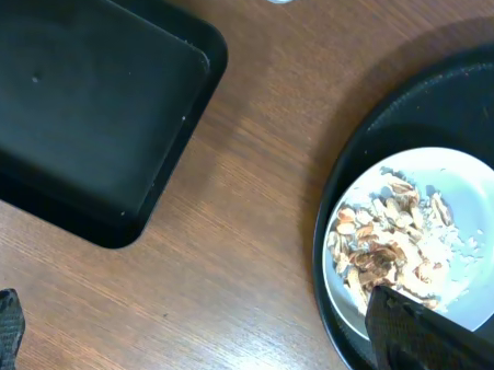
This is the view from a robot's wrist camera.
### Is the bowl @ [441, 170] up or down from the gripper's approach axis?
down

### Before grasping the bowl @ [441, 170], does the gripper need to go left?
no

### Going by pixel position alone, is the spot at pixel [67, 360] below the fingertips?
yes

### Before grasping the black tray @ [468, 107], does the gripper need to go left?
no

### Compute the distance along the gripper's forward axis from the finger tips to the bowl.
around 224mm

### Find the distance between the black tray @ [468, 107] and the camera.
around 325mm

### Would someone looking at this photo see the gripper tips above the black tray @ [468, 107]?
no

